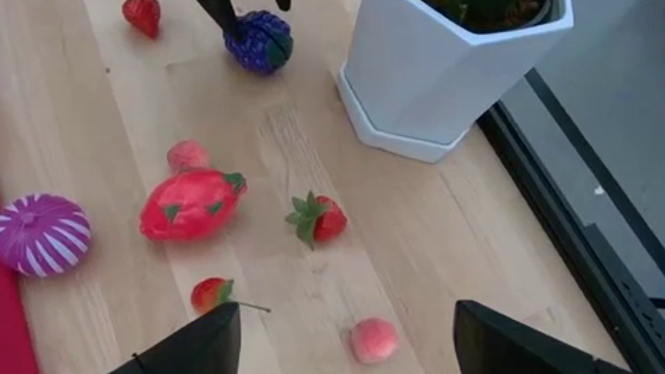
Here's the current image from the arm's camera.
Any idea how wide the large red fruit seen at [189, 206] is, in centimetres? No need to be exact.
about 6 cm
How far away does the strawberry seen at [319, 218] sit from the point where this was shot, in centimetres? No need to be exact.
about 32 cm
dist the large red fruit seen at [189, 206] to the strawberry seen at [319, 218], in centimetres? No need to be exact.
about 9 cm
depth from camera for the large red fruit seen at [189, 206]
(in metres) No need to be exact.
about 0.29 m
